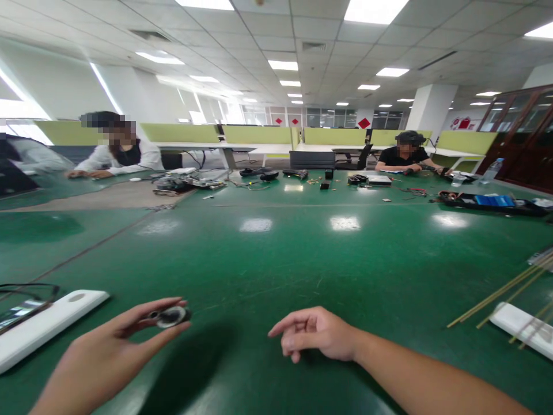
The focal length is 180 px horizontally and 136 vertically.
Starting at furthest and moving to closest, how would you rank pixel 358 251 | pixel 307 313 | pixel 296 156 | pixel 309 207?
pixel 296 156 > pixel 309 207 > pixel 358 251 > pixel 307 313

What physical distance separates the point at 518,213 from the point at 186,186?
1707mm

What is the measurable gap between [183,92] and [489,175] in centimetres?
937.2

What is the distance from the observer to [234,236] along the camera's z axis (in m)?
0.68

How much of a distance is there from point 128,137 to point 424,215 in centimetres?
209.2

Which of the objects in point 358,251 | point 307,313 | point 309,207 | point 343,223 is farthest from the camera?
point 309,207

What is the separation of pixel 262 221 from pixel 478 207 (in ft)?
3.33

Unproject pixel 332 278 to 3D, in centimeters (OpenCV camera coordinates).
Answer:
(14.0, 23.9, 42.8)

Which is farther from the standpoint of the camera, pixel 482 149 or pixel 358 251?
pixel 482 149

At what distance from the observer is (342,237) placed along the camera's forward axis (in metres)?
0.58

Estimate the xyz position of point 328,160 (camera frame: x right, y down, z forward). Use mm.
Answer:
(528, -644, 1767)

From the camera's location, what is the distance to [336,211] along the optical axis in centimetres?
76.6

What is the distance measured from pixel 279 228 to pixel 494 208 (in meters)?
1.01

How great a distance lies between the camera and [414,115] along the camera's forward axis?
14.696 feet

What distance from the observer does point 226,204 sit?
97.0 cm

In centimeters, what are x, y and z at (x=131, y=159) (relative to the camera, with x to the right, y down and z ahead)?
(-113.1, -51.9, 186.2)

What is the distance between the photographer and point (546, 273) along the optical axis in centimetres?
29.9

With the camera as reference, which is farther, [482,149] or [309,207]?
[482,149]

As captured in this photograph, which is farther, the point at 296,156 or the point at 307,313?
the point at 296,156

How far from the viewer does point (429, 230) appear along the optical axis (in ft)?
1.80

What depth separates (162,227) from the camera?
0.81 meters

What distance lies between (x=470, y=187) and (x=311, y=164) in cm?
134.7

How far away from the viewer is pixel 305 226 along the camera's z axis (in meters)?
0.68
